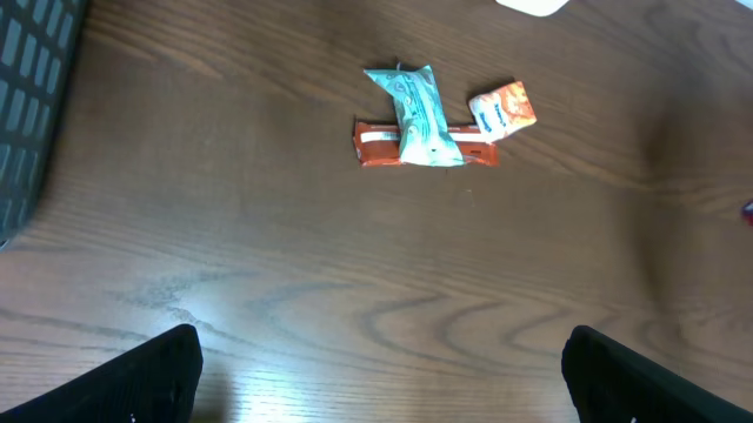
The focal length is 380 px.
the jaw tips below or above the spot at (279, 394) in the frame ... above
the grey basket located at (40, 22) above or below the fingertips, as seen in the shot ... above
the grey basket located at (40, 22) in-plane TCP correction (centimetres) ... left by 23, up by 7
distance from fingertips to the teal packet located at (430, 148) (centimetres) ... 30
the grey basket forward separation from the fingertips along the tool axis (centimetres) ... 22
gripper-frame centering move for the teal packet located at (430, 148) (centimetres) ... right by 5, down by 4
